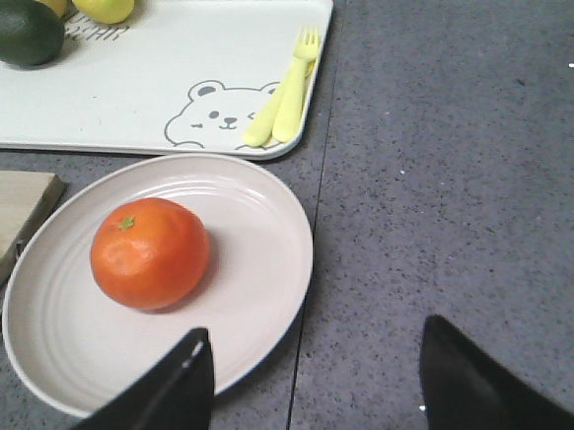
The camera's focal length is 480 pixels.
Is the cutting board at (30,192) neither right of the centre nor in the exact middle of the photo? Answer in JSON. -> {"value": "yes"}
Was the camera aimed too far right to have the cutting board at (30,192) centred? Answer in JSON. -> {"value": "yes"}
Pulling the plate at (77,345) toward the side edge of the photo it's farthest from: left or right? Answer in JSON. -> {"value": "right"}
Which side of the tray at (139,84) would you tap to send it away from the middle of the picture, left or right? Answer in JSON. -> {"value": "right"}
